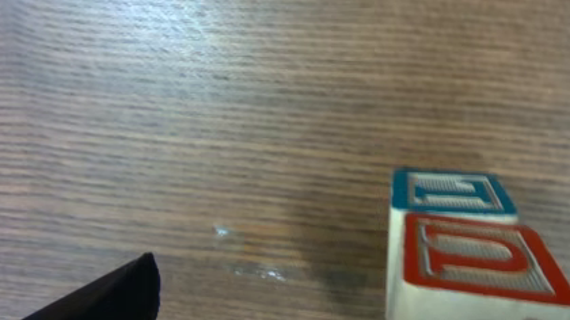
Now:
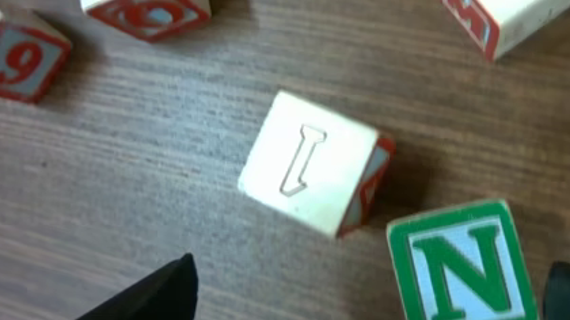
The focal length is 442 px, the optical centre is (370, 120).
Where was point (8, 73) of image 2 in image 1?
out of view
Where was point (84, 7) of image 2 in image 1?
out of view
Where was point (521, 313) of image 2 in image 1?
moved
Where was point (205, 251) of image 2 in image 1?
out of view
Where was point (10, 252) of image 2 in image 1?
out of view
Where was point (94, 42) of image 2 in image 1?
out of view
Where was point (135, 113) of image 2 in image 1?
out of view
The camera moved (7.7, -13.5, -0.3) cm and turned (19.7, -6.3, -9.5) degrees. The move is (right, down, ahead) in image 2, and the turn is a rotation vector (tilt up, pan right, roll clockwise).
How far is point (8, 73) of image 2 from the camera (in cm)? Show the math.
In image 1: out of view, so can't triangulate
Depth ~ 15.7 cm
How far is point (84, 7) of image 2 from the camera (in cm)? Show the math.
In image 1: out of view, so can't triangulate
Depth ~ 14.1 cm
